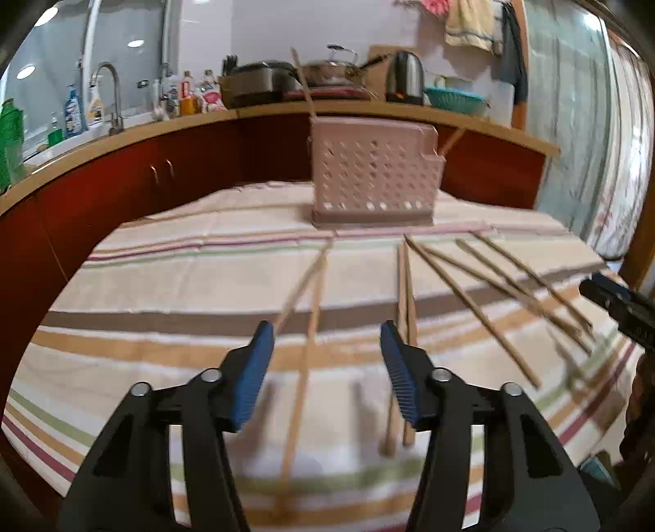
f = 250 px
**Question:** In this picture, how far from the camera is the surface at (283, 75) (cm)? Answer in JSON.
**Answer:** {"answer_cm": 88.3}

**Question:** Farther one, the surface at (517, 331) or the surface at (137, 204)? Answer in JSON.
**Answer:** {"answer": "surface at (137, 204)"}

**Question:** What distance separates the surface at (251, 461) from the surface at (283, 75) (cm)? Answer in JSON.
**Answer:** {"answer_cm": 124.0}

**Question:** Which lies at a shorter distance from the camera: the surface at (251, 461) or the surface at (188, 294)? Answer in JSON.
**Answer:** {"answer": "surface at (251, 461)"}

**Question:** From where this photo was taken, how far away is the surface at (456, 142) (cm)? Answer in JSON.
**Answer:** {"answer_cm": 60.2}

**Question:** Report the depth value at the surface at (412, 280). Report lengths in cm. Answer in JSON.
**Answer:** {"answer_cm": 25.5}

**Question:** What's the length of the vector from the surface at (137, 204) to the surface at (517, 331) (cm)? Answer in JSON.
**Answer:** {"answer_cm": 84.5}

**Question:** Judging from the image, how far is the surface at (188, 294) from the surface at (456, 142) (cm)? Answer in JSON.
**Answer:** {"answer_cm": 74.2}

